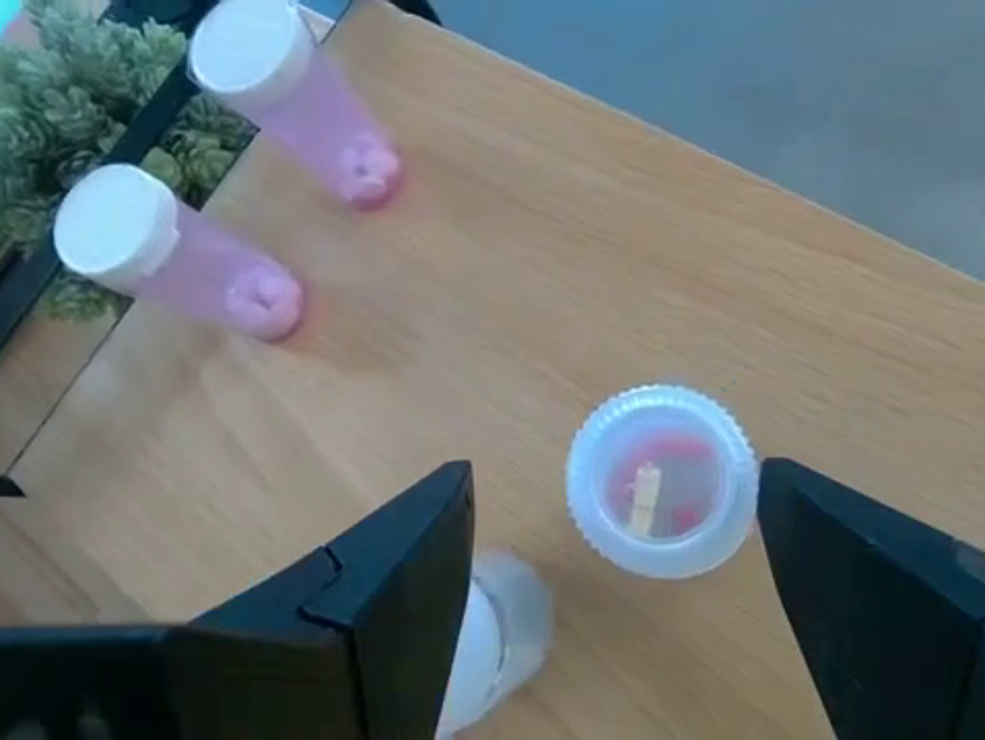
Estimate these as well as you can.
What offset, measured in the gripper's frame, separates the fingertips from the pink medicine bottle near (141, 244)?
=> Should be 10.1 centimeters to the left, 3.2 centimeters up and 4.7 centimeters forward.
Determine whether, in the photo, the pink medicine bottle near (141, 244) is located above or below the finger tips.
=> In the photo, the pink medicine bottle near (141, 244) is above the finger tips.
